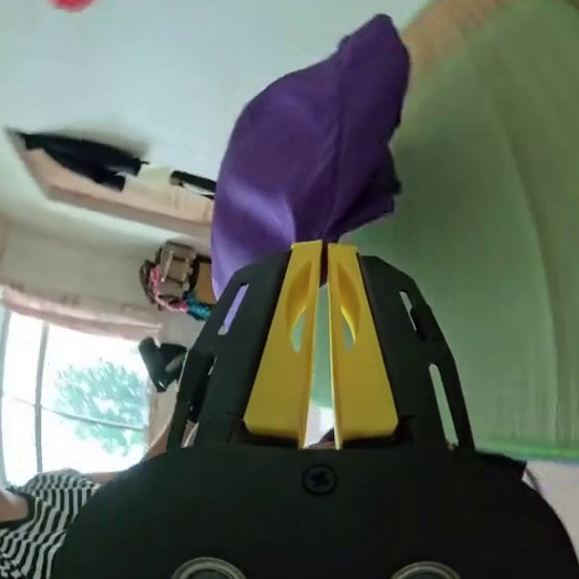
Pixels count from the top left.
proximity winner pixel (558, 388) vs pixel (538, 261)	pixel (558, 388)
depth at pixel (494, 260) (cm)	36
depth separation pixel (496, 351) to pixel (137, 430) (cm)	302
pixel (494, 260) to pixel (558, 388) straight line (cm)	20
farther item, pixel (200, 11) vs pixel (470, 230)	pixel (200, 11)
